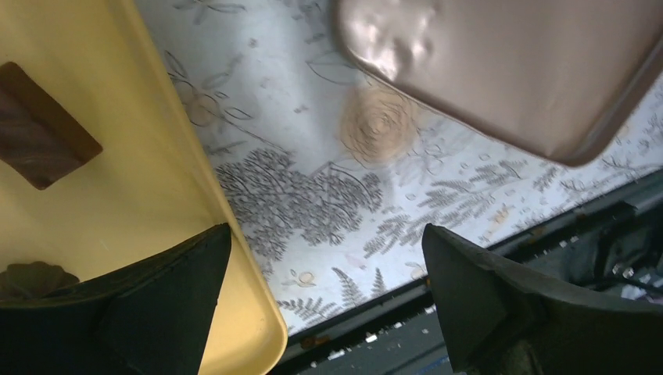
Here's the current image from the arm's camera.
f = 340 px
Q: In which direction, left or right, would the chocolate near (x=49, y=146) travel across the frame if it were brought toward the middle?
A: right
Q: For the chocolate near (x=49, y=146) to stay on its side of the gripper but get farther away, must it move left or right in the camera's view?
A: left
